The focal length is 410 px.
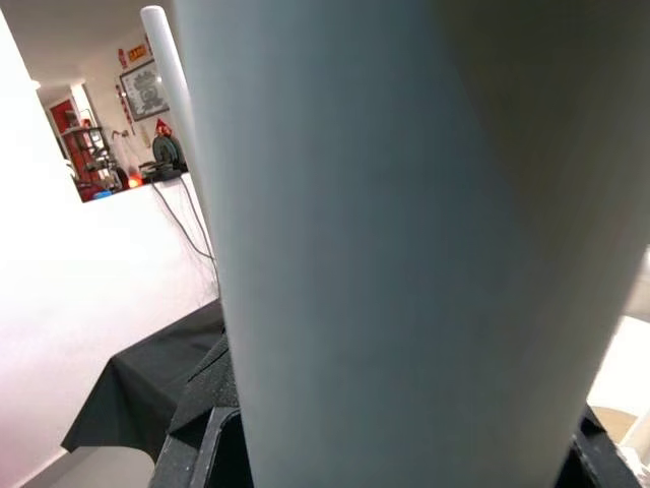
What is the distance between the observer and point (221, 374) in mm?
72

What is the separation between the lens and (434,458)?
0.182ft

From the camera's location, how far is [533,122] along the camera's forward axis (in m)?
0.039

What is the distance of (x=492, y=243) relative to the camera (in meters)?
0.043

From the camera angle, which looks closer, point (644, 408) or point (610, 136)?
point (610, 136)

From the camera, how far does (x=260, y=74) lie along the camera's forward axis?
0.139ft

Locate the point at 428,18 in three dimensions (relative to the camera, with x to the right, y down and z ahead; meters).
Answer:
(0.009, -0.020, 0.037)

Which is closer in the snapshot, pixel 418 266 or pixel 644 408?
pixel 418 266

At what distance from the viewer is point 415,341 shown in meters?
0.048

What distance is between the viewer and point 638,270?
5.1 centimetres

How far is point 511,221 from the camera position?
4.2cm

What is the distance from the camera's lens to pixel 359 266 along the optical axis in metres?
0.045

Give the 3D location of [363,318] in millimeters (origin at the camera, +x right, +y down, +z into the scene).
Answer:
(4, 9, 48)

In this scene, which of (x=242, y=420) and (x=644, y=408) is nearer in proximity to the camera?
(x=242, y=420)

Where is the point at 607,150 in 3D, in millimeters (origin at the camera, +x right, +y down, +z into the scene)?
(28, -9, 41)

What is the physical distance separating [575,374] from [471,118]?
1.51 inches

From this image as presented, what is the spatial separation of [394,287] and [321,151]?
17 millimetres

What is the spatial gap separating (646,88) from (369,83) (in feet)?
0.087

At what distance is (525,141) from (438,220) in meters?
0.011

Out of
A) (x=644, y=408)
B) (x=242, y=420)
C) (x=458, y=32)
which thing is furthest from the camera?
(x=644, y=408)

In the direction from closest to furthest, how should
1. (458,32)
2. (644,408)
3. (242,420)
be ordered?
1. (458,32)
2. (242,420)
3. (644,408)
